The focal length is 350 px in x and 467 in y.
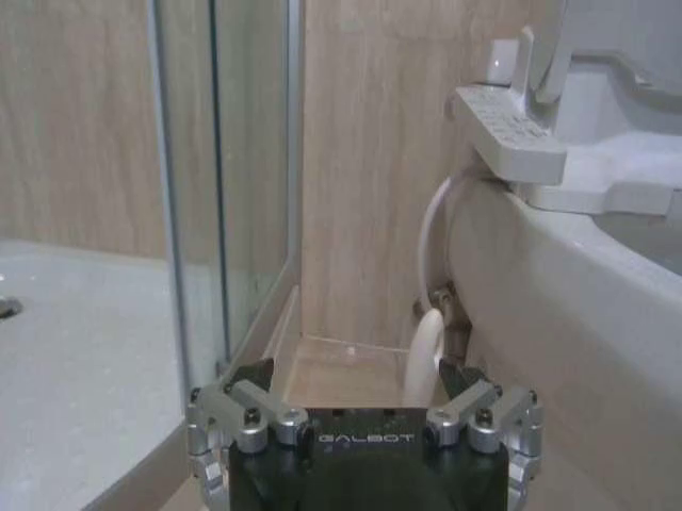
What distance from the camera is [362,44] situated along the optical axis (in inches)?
32.08

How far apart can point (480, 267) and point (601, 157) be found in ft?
0.671

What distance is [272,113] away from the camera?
0.749 meters

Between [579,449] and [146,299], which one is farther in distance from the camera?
[146,299]

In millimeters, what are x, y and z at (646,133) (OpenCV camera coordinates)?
(420, -131, 482)

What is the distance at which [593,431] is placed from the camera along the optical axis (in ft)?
1.191

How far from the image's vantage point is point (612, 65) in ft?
1.484

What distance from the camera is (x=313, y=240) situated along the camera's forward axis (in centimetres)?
93.4

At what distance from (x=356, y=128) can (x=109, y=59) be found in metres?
0.619

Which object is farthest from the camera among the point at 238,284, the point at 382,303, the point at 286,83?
the point at 382,303

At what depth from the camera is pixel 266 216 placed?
0.736m

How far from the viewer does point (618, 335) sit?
0.327 metres

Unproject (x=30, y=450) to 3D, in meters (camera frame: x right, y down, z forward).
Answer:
(-0.488, 0.224, 0.524)

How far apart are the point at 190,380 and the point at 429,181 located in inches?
25.43

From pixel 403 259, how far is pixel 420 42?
1.319ft

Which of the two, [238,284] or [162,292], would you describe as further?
[162,292]

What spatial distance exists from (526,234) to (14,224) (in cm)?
126.6

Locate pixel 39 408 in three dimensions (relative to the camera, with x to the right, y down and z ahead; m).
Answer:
(-0.523, 0.193, 0.578)

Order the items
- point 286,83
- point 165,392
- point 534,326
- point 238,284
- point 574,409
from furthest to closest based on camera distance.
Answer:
point 286,83 > point 165,392 > point 238,284 > point 534,326 > point 574,409

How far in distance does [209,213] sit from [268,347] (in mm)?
275

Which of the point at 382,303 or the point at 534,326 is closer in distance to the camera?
the point at 534,326

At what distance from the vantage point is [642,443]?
31.5 centimetres

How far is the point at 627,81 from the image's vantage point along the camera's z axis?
459 mm
